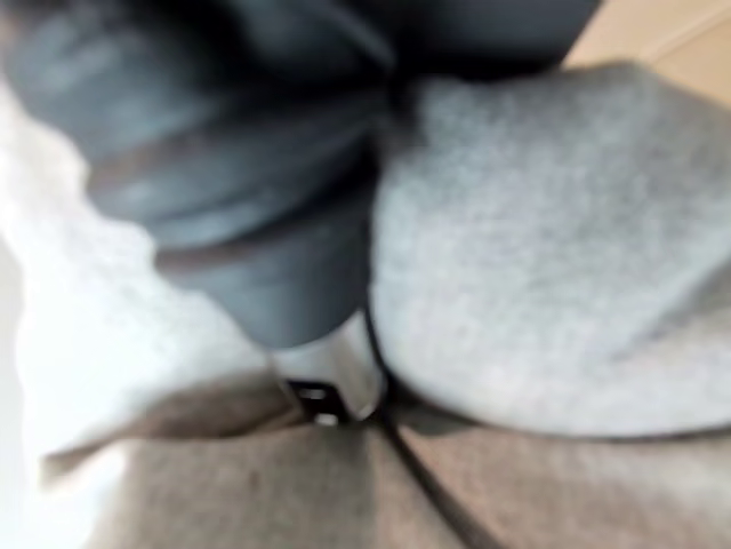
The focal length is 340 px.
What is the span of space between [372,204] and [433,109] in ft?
0.066

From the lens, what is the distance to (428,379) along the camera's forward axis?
0.237 ft

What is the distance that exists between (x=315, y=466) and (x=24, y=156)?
8.0 centimetres

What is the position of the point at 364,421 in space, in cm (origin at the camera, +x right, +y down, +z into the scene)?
(0.2, 3.1, 8.0)

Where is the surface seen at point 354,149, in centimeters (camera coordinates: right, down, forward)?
(0.0, -2.2, 5.6)

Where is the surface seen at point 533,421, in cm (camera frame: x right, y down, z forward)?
(3.6, 2.7, 6.9)

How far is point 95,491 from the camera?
67mm

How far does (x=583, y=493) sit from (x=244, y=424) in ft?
0.229

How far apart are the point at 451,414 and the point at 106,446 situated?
2.93 inches

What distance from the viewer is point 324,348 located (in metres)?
0.068

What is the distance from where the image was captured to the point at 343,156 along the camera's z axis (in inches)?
2.15

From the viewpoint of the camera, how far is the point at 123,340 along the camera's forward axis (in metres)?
0.069

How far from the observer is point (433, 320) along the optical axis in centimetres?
6.6

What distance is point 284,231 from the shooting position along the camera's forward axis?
0.052 metres

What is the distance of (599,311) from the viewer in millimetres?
60

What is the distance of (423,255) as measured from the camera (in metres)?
0.062

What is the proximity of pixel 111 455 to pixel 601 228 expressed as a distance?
0.102 m

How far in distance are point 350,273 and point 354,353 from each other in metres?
0.019
